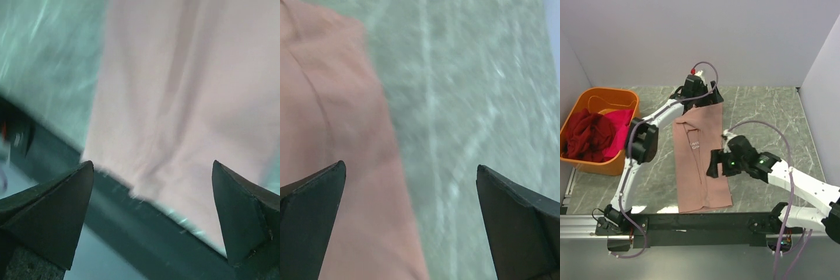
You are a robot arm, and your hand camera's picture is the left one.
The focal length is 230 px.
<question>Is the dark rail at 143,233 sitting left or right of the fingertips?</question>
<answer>left</answer>
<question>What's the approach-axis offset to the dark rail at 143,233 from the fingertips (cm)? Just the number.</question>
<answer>2.1</answer>
